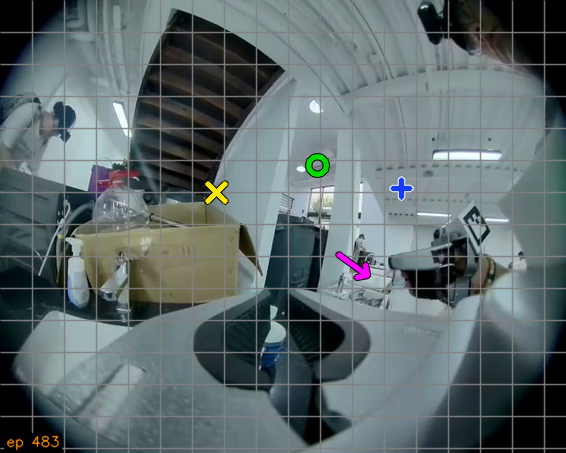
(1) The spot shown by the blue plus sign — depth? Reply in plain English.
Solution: The z-distance from the camera to the spot shown by the blue plus sign is 9 feet.
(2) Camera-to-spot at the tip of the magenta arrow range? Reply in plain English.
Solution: Seen from the camera, the spot at the tip of the magenta arrow lies at a depth of 5 feet.
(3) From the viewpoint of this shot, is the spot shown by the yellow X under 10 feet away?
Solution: Yes.
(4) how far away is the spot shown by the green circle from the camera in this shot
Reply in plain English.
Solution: Measured from the camera, the spot shown by the green circle is 19 feet away.
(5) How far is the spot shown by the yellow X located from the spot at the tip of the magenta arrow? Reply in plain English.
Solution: From the spot shown by the yellow X to the spot at the tip of the magenta arrow it is 8 feet.
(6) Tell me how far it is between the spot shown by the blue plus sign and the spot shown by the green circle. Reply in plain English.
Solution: The direct distance between the spot shown by the blue plus sign and the spot shown by the green circle works out to 13 feet.
